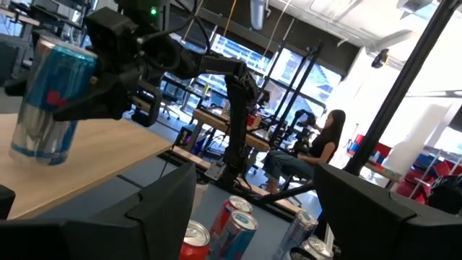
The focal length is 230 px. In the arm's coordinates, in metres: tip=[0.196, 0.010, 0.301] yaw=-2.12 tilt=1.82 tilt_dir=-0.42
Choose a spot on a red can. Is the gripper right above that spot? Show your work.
Red can: pixel (234, 203)
Where the gripper would land: below the picture
Gap right in the picture: about 0.060 m
Gap up in the picture: about 0.369 m
Picture right, in the arm's axes = (cos(yaw), sin(yaw)) = (cos(-2.12), sin(-2.12)) = (-0.522, -0.853)
Picture up, in the arm's axes = (-sin(yaw), cos(yaw)) = (0.853, -0.522)
Move = gap right * picture right + gap up * picture up = 0.060 * (-0.522, -0.853) + 0.369 * (0.853, -0.522) = (0.283, -0.244) m
Goal = tip + move = (0.196, 0.010) + (0.283, -0.244) = (0.479, -0.234) m
Length of the move = sqrt(0.283^2 + (-0.244)^2) = 0.374 m
Lined up (within 0.02 m)? 0.374 >= 0.02, so no
